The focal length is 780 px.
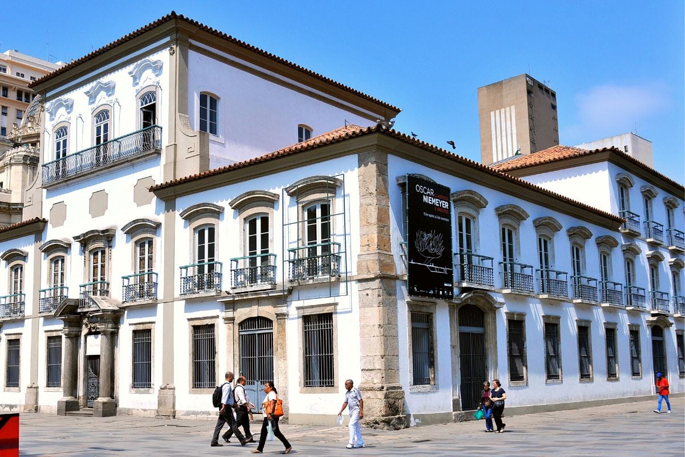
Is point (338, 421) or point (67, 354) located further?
point (67, 354)

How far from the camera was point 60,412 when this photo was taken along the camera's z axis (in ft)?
87.5

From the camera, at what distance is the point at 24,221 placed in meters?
30.6

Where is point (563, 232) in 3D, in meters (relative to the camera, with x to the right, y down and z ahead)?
(7.88, 0.13, 27.78)

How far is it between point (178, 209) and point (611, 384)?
1687cm

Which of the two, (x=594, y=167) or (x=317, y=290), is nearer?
(x=317, y=290)

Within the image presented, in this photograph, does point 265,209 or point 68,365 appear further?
point 68,365

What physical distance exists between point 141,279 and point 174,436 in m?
8.04

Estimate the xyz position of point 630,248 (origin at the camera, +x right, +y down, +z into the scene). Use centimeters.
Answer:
(1167, 82, 3161)

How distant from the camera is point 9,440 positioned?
27.6ft

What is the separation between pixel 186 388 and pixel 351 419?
9.23 metres

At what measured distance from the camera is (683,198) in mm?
37719

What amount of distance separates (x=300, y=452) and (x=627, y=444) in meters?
6.32

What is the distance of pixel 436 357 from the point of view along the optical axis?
20797mm

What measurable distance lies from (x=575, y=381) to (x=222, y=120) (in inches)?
592

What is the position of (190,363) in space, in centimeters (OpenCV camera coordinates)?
(-453, 402, 2331)

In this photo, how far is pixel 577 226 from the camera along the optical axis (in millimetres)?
28391

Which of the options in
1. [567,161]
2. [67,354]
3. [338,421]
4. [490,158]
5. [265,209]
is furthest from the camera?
[490,158]

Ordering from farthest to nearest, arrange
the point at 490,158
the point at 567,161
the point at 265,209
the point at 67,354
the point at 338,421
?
the point at 490,158 > the point at 567,161 > the point at 67,354 > the point at 265,209 > the point at 338,421

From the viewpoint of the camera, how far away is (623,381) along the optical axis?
96.8 feet

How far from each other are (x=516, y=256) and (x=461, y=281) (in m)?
3.75

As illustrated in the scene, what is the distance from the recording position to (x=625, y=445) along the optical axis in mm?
14883

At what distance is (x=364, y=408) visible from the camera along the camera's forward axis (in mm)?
18906
